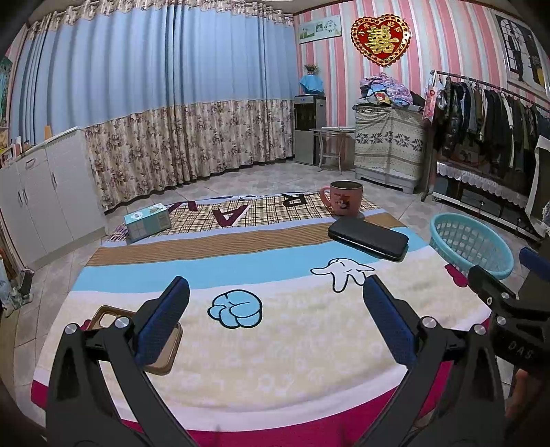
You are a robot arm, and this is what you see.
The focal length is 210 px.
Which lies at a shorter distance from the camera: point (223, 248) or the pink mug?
point (223, 248)
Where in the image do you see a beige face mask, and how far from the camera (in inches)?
not in frame
